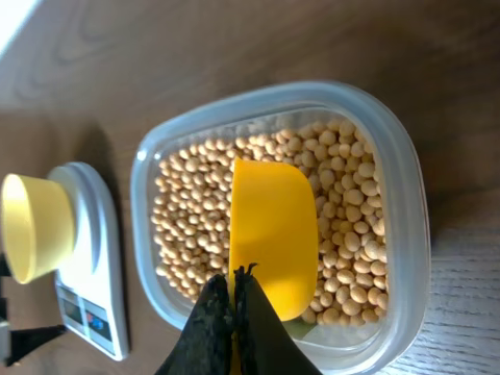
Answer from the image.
If I wanted my jaws lined up with the tub seen at (407, 208), how far would I slide sideways (inches)? Round it. Use a full sentence.

The TCP must translate sideways to align with the tub seen at (407, 208), by 2 inches right.

What is the remaining forward travel for the fingers to reach the yellow scoop seen at (275, 229) (inches)? Round it. Use a full sentence.

In the pointing direction, the distance still to close between the jaws and the yellow scoop seen at (275, 229) is 1 inch.

How far should the end effector advance along its axis to be level with the tub seen at (407, 208) (inches)? Round it. Use a full sentence.

Along the gripper's pointing direction, the tub seen at (407, 208) lies ahead of the fingertips by 1 inch.

Which way should I jog the tool to line it up with the yellow scoop seen at (275, 229), left or right? Use a full sentence.

To bring the tool in line with the yellow scoop seen at (275, 229), nudge it right.

